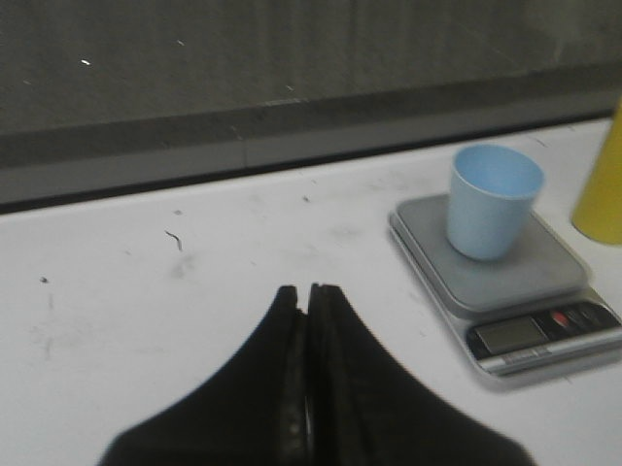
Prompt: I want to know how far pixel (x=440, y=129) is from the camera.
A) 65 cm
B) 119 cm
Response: A

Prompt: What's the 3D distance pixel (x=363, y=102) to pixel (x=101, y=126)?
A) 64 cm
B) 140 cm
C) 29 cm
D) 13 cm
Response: C

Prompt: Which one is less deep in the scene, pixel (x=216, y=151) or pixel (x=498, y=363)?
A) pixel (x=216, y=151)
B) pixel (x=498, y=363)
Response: B

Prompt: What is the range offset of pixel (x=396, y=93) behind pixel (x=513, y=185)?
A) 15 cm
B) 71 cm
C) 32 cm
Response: A

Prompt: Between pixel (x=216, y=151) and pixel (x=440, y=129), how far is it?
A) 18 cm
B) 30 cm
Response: B

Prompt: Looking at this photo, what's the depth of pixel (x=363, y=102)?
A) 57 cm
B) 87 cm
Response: A

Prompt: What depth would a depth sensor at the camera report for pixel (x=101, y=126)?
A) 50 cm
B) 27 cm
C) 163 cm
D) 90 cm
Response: A

